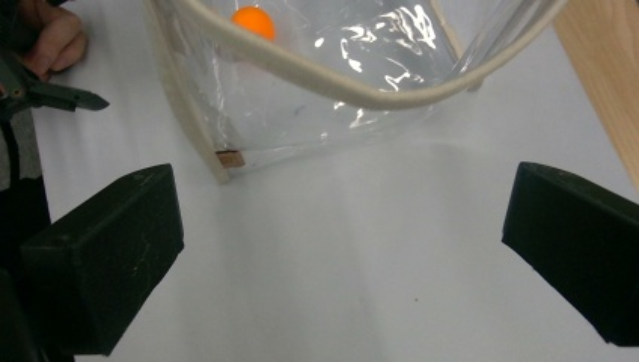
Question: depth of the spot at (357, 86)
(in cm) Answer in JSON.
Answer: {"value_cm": 8.6}

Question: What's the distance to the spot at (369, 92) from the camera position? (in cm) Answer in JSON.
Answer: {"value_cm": 8.6}

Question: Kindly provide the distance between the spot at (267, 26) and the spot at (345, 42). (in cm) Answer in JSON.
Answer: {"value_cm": 7.6}

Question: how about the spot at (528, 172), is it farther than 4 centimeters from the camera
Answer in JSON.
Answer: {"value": true}

